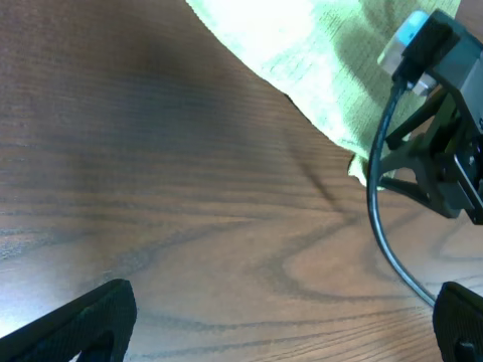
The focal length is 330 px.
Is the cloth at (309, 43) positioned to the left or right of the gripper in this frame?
Looks like right.
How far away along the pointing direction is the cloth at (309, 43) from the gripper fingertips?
Looks like 23.6 centimeters.
